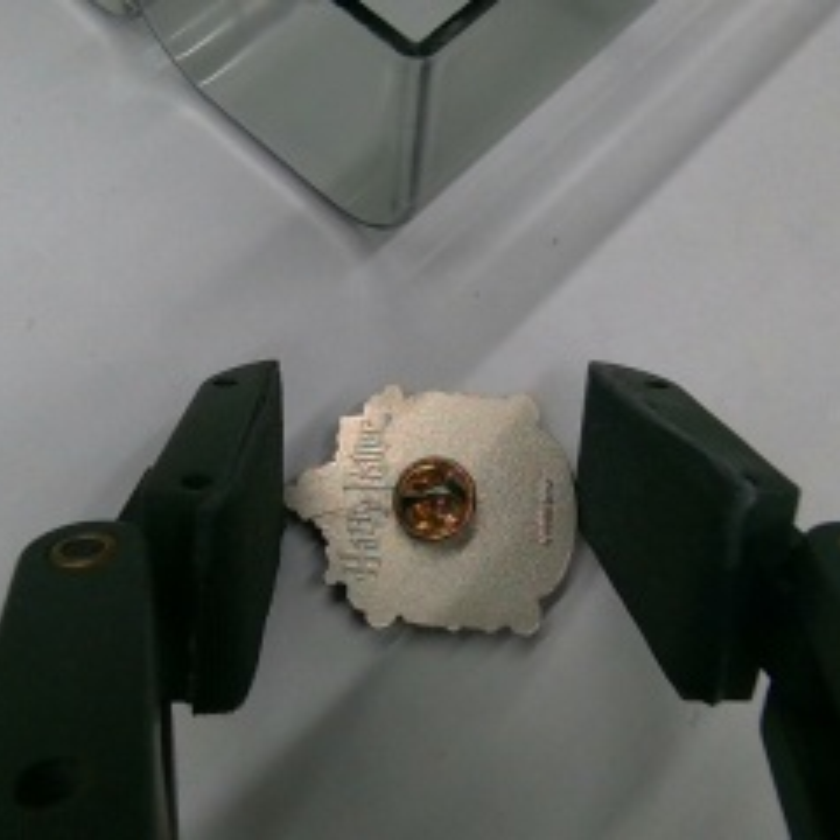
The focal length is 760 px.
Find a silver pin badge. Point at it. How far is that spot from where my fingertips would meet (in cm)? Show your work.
Where the fingertips would meet: pixel (446, 471), depth ≈ 11.4 cm
Silver pin badge: pixel (439, 502), depth ≈ 10.5 cm
Forward = object depth − fingertip depth = 10.5 − 11.4 = -0.9 cm
Right of the fingertips ≈ -0.2 cm
Down from the fingertips ≈ 0.4 cm
Total distance = √(forward² + right² + down²) = √((-0.9)² + (-0.2)² + 0.4²) = 1.0 cm
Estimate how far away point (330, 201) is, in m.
0.126
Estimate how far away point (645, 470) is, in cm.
8.4
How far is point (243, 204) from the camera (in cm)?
12.5
